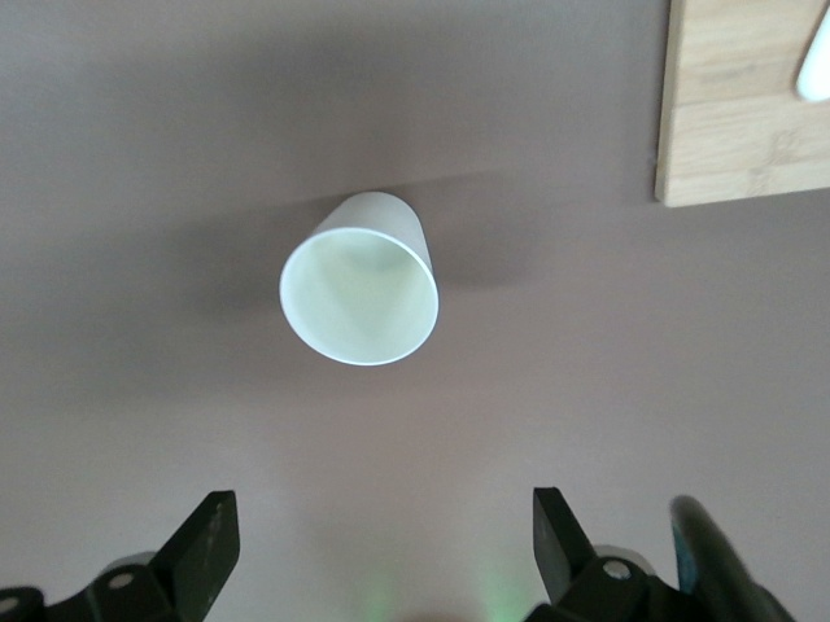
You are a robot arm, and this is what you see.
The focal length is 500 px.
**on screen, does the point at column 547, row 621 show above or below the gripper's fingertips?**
below

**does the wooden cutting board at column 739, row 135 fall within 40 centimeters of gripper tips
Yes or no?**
yes

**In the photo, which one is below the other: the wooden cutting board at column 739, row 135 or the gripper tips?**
the gripper tips

